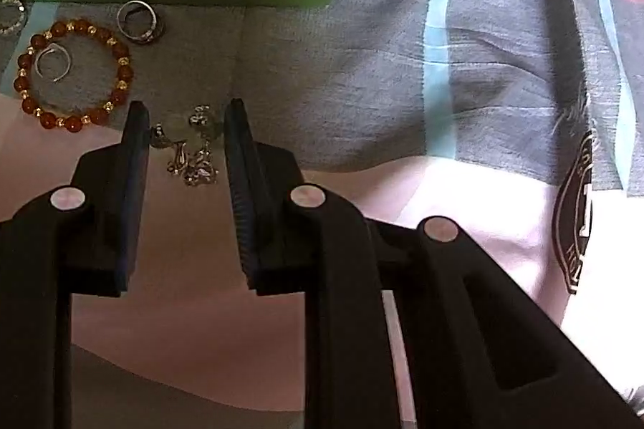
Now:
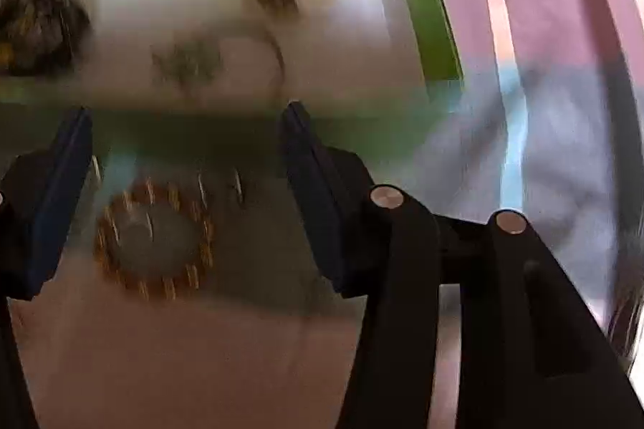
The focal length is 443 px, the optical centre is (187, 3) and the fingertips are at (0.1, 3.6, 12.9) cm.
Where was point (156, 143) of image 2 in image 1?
out of view
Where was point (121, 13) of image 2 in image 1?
out of view
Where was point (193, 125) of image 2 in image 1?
out of view
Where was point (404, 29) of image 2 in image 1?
out of view
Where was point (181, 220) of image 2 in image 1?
[99, 56]
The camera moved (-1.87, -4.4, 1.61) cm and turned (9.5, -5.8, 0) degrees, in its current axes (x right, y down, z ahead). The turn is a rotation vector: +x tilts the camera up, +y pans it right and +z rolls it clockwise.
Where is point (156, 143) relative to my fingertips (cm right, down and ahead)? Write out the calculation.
In image 1: out of view, so can't triangulate
Depth ≈ 18.7 cm
Right of the camera ≈ -1.4 cm
Down from the camera ≈ 6.1 cm
Offset = (right, down, depth) - fingertips = (-1.4, 6.1, 18.7) - (0.1, 3.6, 12.9) = (-1.5, 2.5, 5.8) cm
Would the fingertips close on that exact spot? no
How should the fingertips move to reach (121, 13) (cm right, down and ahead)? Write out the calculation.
In image 1: out of view, so can't triangulate
Depth ≈ 28.3 cm
Right of the camera = (x - centre x) · depth / focal length = (121 - 187) · 28.3 / 443 = -4.2 cm
Down from the camera = (y - centre y) · depth / focal length = (13 - 3) · 28.3 / 443 = 0.6 cm
Offset = (right, down, depth) - fingertips = (-4.2, 0.6, 28.3) - (0.1, 3.6, 12.9) = (-4.3, -3.0, 15.4) cm
Would the fingertips close on that exact spot? no
